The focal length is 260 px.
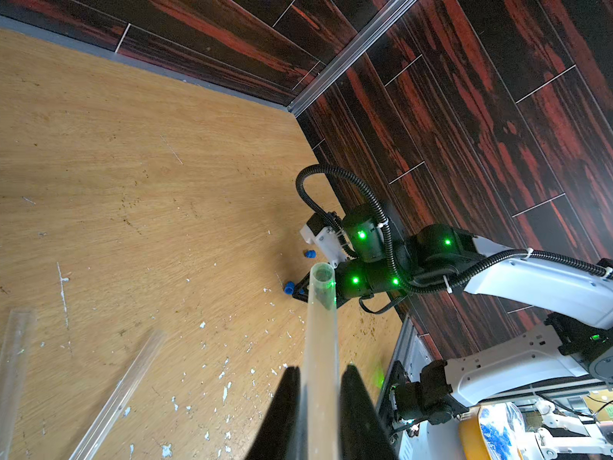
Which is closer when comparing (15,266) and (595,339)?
(15,266)

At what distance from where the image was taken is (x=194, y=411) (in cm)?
28.3

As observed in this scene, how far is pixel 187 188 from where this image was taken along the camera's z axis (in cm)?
40.0

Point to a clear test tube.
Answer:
(321,326)

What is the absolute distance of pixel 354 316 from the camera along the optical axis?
607mm

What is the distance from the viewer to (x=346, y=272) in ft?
1.28

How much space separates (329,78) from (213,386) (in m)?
0.76

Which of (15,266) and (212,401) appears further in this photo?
(212,401)

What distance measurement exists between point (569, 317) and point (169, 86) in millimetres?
706

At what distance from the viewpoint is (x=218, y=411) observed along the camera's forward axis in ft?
0.99

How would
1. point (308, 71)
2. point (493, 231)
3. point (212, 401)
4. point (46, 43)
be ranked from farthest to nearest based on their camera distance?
point (308, 71) → point (493, 231) → point (46, 43) → point (212, 401)

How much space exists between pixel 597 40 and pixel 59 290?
3.092 ft

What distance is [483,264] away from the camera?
30.2 cm

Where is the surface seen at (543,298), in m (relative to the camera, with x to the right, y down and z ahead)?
(0.291, 0.079, 0.304)

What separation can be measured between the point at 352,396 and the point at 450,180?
724 millimetres

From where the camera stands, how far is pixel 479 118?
2.029ft

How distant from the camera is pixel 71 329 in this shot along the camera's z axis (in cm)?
24.0

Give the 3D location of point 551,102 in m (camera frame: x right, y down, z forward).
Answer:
(0.541, -0.264, 0.549)
